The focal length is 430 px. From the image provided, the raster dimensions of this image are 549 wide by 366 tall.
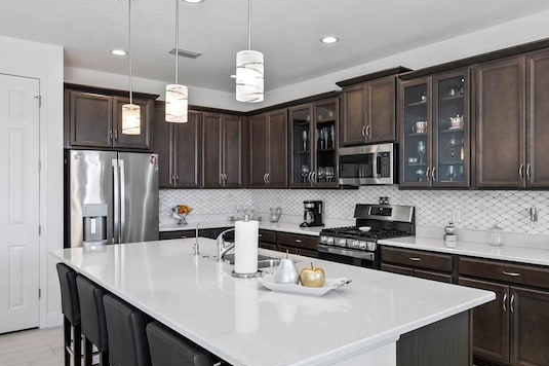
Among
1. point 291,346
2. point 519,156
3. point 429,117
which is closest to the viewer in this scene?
point 291,346

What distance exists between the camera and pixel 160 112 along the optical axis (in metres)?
5.54

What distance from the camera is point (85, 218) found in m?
4.61

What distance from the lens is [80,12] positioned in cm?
365

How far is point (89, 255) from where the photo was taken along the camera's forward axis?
309 centimetres

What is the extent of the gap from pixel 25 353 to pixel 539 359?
407 centimetres

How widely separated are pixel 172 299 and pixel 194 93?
15.5 ft

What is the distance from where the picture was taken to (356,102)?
4577mm

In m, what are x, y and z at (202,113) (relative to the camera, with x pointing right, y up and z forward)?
(-0.96, 0.93, 5.90)

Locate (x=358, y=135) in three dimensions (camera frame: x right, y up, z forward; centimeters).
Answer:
(89, 50, 454)

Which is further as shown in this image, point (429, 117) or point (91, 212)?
point (91, 212)

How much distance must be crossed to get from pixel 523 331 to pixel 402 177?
1.70 m

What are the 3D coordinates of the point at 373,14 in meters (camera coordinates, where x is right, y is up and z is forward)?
(0.81, 1.38, 3.58)

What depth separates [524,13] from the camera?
138 inches

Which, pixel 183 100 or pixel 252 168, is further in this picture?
pixel 252 168

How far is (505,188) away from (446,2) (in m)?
1.51

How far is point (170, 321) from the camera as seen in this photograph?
1590 mm

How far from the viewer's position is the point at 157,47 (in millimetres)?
4499

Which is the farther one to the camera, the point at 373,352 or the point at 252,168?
the point at 252,168

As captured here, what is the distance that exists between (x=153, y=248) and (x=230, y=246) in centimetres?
92

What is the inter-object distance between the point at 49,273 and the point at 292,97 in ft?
11.9

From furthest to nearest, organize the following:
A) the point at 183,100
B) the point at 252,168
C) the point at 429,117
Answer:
the point at 252,168 → the point at 429,117 → the point at 183,100

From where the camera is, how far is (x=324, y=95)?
5.03 m
